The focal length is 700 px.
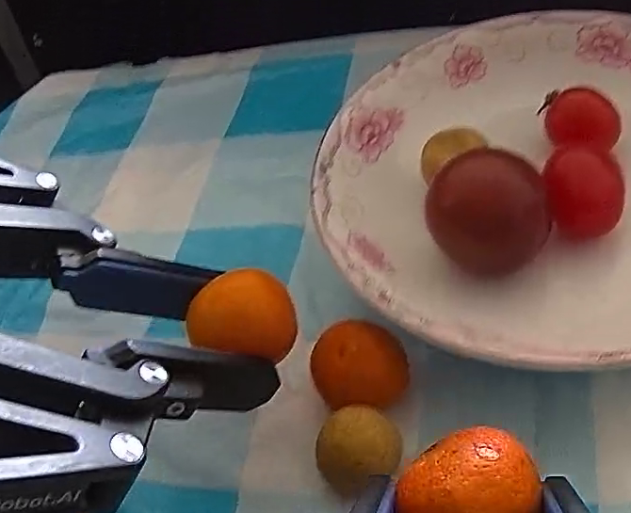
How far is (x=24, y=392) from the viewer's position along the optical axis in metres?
0.139

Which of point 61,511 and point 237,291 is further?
point 237,291

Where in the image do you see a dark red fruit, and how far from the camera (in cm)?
(487,214), 21.3 cm

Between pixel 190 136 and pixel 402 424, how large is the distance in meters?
0.196

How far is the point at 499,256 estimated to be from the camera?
0.711 feet

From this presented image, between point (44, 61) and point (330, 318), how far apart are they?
1.323ft

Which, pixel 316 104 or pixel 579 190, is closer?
pixel 579 190

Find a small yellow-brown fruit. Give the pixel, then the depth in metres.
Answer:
[360, 447], 0.195 metres

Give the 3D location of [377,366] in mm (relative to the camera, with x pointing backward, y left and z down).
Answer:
(-209, -18, 33)

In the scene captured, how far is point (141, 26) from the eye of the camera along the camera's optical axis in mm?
440

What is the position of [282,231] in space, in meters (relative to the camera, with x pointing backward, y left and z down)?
(-0.287, 0.014, -0.010)

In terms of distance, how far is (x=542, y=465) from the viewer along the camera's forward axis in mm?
192

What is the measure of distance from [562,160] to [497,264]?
0.142 feet

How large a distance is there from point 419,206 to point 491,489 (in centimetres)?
15.4

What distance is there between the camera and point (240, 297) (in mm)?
197

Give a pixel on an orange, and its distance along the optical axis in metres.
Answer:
(242, 312), 0.195 metres

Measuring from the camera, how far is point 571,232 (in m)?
0.225

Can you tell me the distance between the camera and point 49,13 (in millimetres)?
478

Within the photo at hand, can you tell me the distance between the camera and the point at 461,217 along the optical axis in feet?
0.716

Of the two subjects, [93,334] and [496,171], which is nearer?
[496,171]
